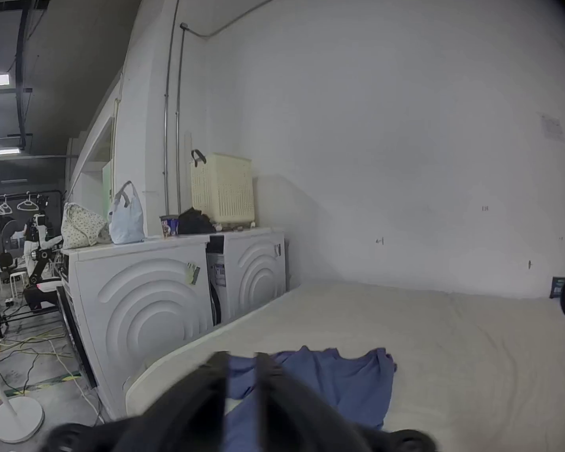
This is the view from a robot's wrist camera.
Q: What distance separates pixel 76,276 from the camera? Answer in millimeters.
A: 447 millimeters
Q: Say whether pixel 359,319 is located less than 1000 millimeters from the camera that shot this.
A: Yes
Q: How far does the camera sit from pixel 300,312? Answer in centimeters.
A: 85.4 centimeters
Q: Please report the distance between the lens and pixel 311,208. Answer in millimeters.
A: 1496 millimeters
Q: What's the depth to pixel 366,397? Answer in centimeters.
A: 35.8 centimeters
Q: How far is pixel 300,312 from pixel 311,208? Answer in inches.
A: 31.4 inches
